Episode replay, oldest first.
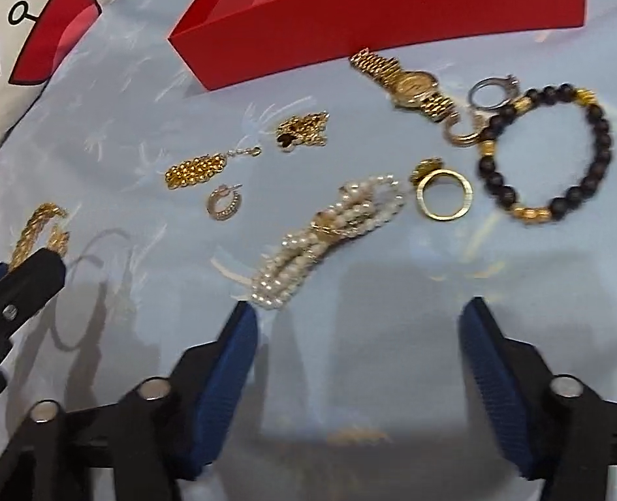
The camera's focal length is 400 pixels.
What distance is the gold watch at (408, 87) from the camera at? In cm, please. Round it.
17 cm
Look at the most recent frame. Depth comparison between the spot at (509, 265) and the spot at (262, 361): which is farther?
the spot at (262, 361)
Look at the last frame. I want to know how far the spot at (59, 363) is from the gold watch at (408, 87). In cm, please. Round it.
24 cm
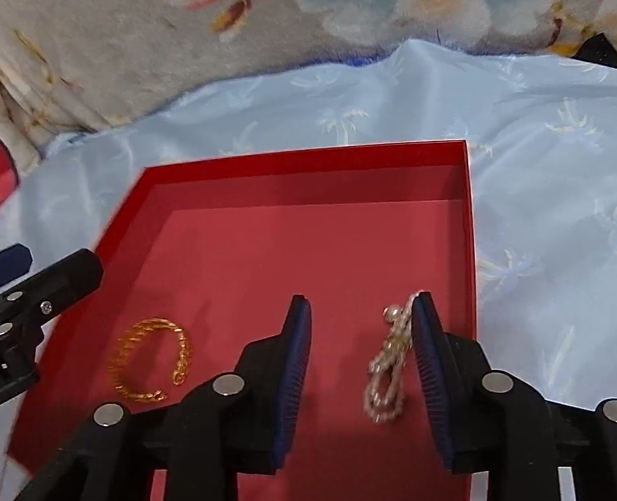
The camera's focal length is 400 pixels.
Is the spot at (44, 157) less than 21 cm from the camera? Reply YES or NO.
NO
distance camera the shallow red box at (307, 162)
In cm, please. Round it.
26 cm
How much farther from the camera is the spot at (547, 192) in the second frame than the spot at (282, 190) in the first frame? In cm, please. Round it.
4 cm
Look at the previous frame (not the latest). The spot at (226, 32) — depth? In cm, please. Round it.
20 cm
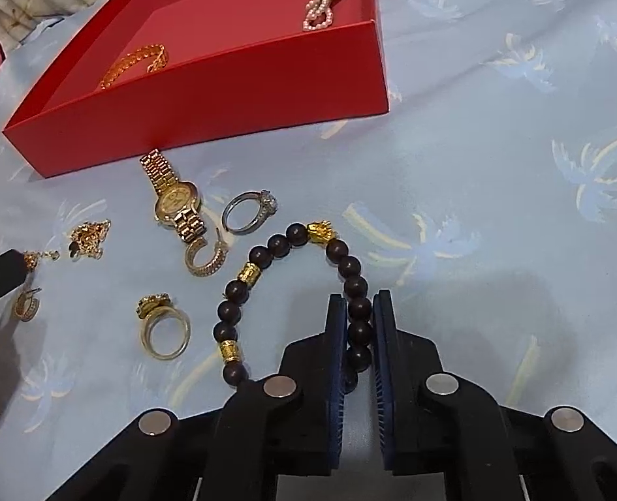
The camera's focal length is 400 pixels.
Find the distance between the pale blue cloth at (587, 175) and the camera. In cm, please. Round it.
13 cm
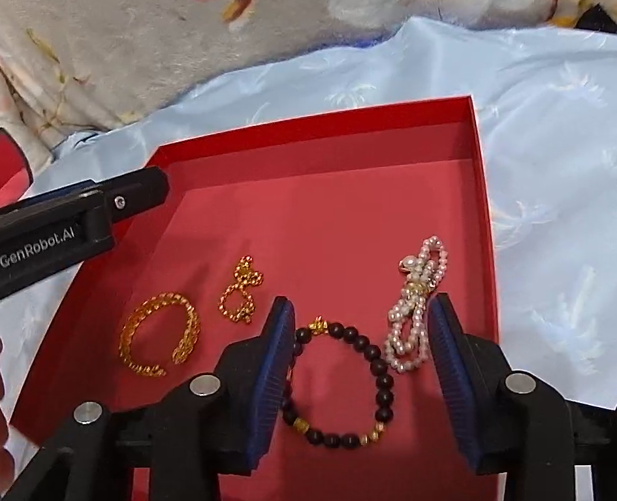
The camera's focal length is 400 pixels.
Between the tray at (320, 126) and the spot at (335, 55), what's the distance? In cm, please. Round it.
14 cm
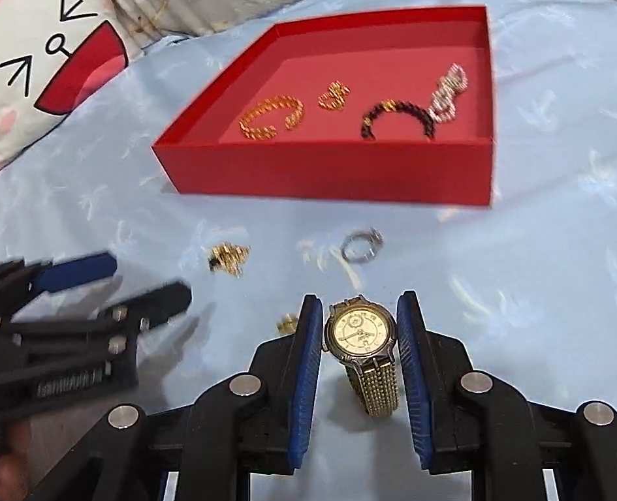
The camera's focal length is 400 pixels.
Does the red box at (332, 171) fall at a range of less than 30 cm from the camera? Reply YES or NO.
YES
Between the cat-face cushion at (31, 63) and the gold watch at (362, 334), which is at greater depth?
the cat-face cushion
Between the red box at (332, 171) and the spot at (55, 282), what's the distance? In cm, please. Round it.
18 cm
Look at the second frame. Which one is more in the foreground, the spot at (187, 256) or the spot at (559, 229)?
the spot at (559, 229)
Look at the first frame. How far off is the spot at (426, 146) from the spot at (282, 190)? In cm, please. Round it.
7 cm
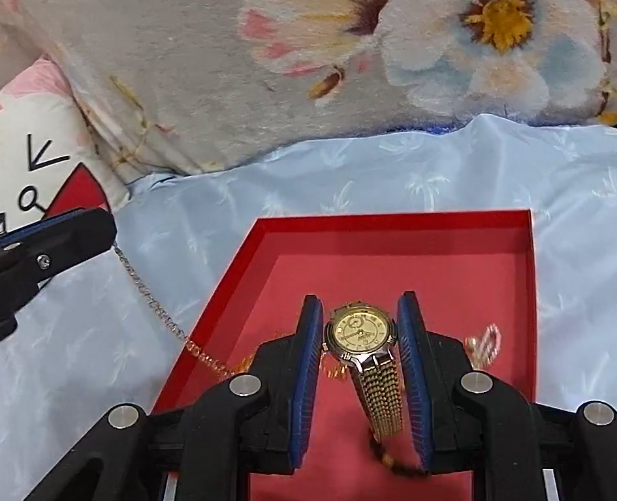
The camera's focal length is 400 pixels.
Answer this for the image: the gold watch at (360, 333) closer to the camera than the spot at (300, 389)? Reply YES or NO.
NO
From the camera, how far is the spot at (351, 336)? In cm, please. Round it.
12 cm
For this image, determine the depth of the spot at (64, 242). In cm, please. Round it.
13 cm
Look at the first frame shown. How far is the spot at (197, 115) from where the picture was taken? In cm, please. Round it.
24 cm
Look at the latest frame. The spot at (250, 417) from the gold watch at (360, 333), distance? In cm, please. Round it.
5 cm
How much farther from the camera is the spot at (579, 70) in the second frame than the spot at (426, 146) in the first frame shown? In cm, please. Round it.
10 cm
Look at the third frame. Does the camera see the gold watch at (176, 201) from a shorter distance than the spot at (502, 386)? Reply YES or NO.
NO
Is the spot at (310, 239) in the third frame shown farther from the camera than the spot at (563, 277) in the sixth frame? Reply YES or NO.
NO
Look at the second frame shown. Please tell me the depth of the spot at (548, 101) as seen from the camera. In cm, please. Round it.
24 cm
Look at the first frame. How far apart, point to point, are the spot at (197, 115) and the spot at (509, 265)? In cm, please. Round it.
20 cm
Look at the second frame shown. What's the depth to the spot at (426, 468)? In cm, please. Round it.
16 cm
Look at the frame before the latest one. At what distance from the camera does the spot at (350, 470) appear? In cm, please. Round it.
15 cm
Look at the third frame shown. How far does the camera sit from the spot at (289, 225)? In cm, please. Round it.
16 cm
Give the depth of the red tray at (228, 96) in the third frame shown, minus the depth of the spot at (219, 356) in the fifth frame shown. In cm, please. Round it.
-3 cm
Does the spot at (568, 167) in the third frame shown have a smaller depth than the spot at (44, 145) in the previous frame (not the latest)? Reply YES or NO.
YES
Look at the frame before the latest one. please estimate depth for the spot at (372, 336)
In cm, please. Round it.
12 cm
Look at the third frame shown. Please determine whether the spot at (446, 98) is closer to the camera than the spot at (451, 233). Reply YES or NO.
NO
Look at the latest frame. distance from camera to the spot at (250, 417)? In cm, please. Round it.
8 cm
